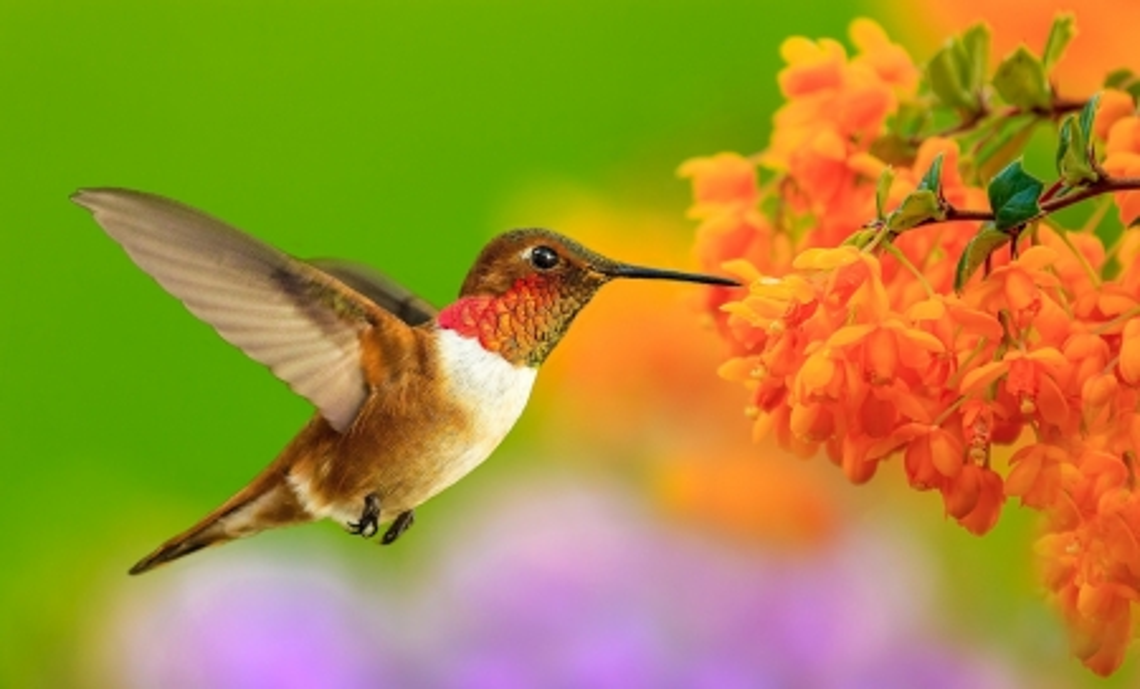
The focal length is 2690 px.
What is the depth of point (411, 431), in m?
0.333
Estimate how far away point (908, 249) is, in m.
0.333
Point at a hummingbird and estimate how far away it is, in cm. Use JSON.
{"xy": [366, 360], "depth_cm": 33.5}
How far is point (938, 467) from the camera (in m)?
0.300
